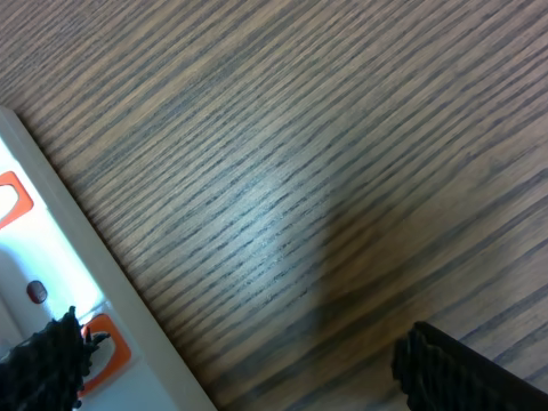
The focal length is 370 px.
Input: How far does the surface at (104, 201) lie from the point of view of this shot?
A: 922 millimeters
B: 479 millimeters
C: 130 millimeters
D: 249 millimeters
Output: C
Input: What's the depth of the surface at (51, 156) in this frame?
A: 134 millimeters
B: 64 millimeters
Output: A
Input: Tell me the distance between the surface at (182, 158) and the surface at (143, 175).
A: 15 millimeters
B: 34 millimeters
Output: A
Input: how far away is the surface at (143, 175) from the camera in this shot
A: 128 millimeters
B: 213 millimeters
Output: A
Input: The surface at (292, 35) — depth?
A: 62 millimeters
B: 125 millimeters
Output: B
